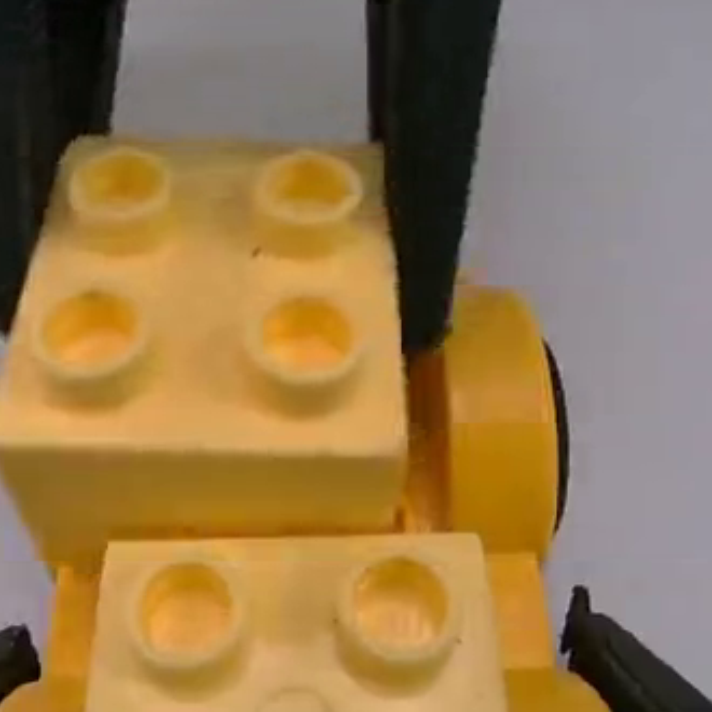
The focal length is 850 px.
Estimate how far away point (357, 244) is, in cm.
7.7
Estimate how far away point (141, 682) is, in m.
0.062
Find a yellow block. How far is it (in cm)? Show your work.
Location: (201, 380)
Edges: (9, 350), (398, 350)
Span in the image = 398 - 9 = 389 px
Real span: about 3.2 cm
Depth = focal length * real span / span in the image = 850 * 3.2 / 389 = 7.0 cm
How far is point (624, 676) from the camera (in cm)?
7.7
